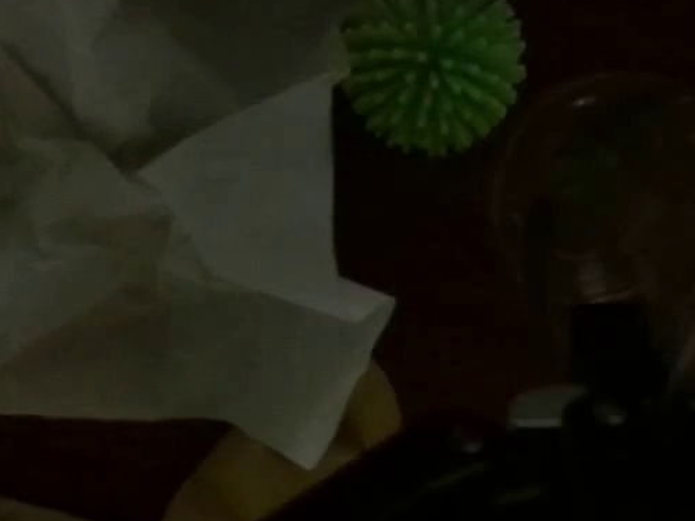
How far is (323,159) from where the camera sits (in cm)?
19.5

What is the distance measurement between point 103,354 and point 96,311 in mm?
12

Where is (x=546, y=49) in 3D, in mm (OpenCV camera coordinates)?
(45, -48, 227)

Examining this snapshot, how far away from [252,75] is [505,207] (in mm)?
70

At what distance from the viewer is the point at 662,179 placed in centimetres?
24.1

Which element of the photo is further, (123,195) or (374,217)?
(374,217)

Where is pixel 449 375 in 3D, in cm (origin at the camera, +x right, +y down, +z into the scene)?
(2.6, 2.9, 25.6)

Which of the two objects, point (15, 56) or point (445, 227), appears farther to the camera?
point (445, 227)

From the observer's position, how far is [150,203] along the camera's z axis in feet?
0.673

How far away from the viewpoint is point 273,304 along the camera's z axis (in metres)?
0.223

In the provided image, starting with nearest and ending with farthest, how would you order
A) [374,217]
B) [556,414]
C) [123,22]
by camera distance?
[556,414] < [123,22] < [374,217]

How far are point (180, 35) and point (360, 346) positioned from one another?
2.85 inches

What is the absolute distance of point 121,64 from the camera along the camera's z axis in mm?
190

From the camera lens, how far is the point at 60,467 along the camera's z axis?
0.246m

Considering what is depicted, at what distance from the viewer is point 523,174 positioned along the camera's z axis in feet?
0.781

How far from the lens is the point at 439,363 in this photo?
0.833ft

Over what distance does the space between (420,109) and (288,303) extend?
0.051 metres
